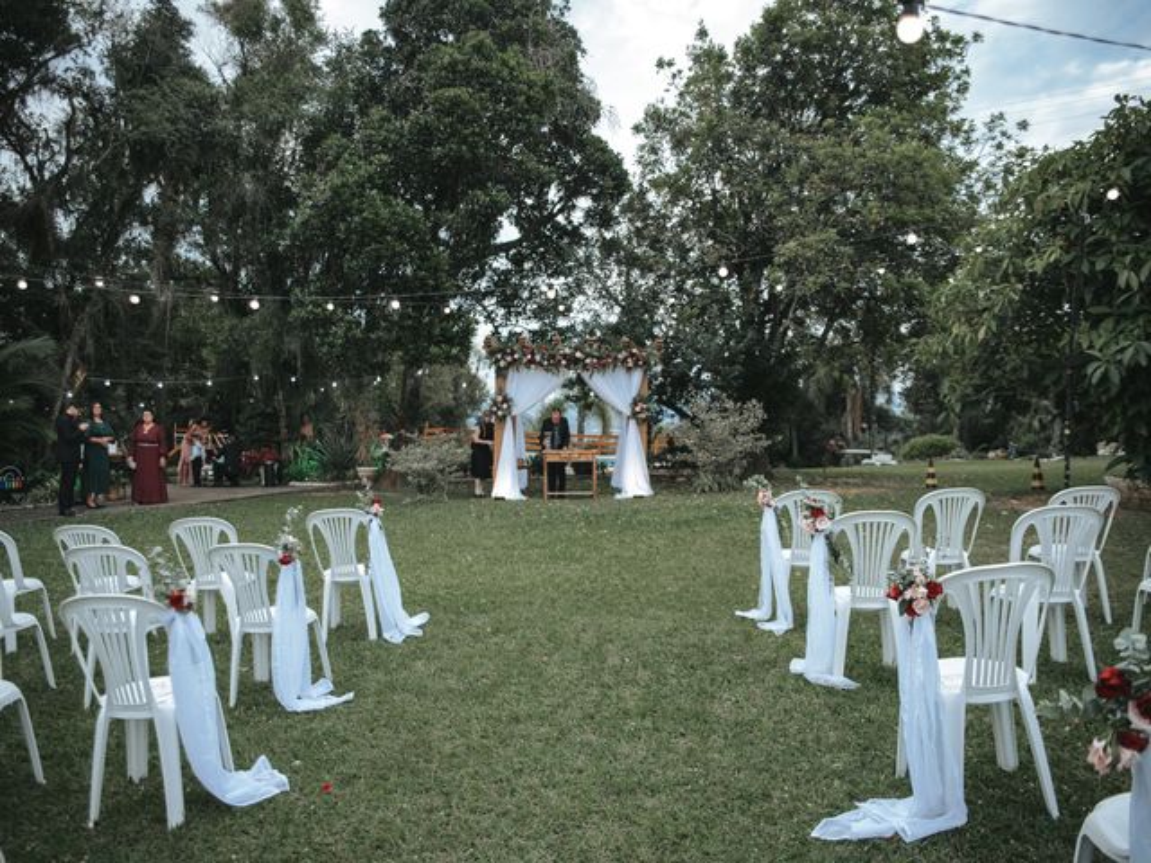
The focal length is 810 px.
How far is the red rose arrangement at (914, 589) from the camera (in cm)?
332.0
